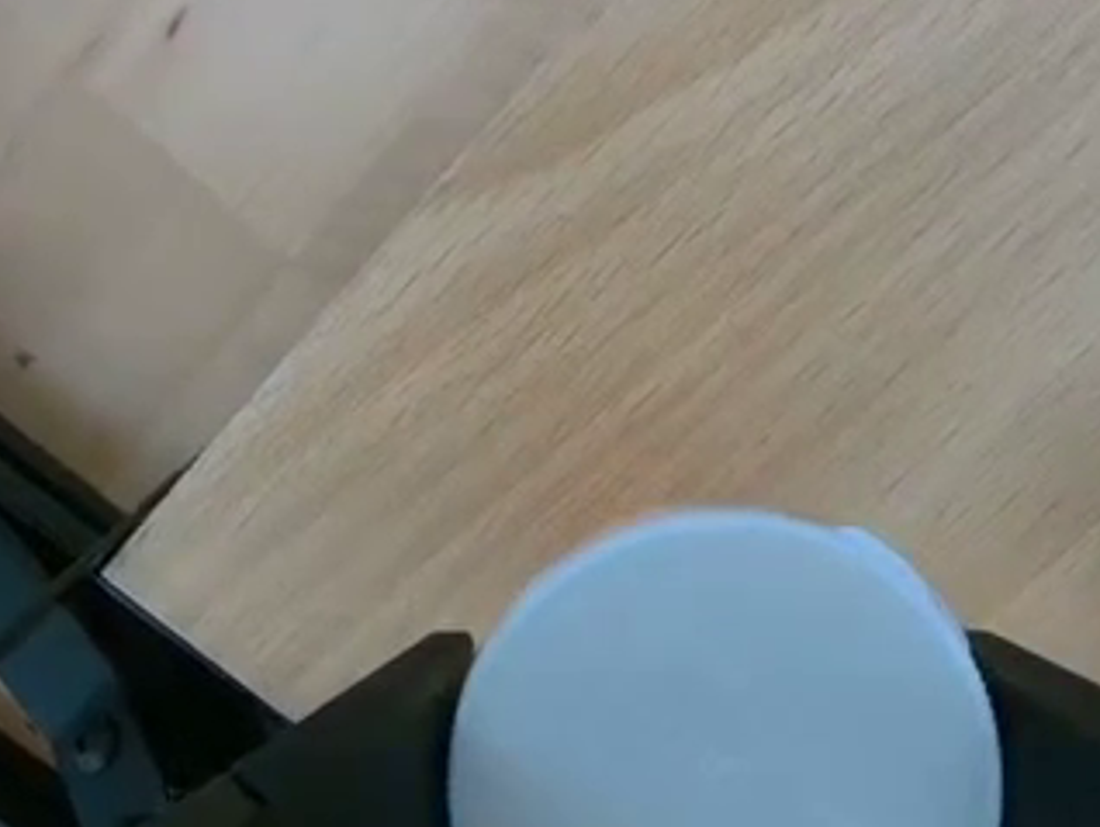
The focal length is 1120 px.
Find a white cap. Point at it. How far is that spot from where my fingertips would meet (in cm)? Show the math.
Where the fingertips would meet: at (694, 690), depth ≈ 11.0 cm
White cap: at (731, 780), depth ≈ 8.8 cm
Ahead = object depth - fingertip depth = 8.8 - 11.0 = -2.2 cm
Right of the fingertips ≈ 0.1 cm
Down from the fingertips ≈ 0.3 cm
Total distance = √(ahead² + right² + down²) = √((-2.2)² + 0.1² + 0.3²) = 2.2 cm
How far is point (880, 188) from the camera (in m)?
0.160
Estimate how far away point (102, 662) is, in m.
0.176
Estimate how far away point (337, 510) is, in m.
0.170
